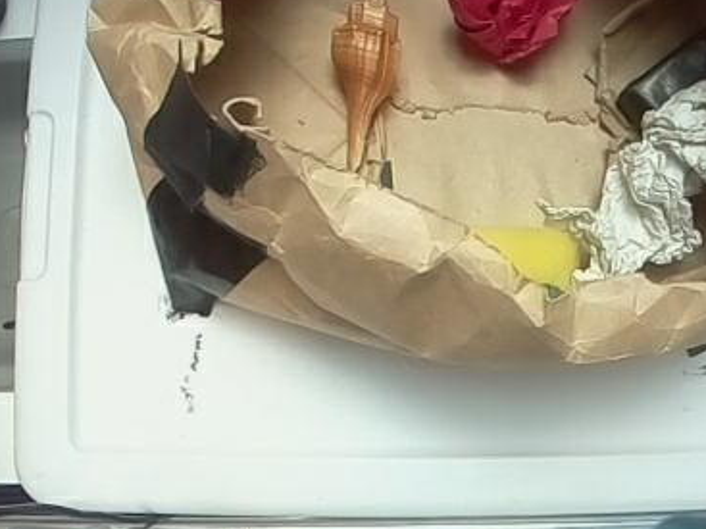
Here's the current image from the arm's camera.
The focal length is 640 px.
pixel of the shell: (366, 64)
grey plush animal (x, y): Not visible
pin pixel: Not found
